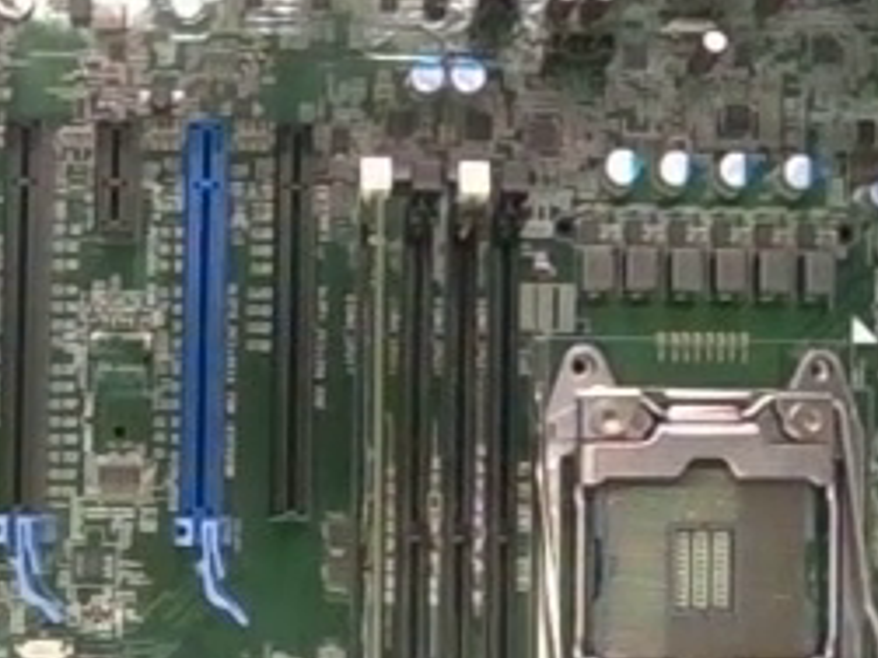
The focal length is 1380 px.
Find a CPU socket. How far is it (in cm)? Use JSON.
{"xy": [708, 628], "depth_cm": 32.1}
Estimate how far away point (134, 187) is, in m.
0.32
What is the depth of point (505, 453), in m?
0.32
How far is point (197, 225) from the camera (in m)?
0.32
